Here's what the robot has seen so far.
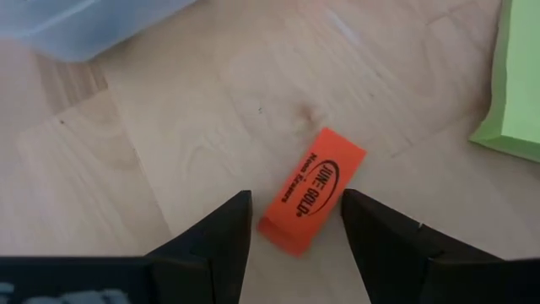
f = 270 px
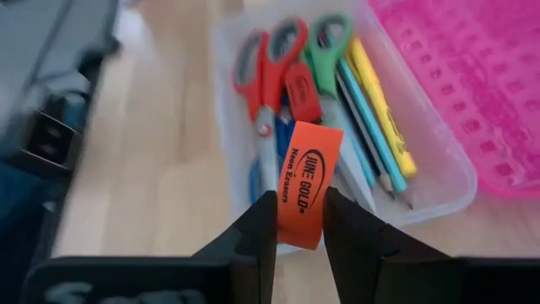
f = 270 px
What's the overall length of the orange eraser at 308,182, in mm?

About 45 mm

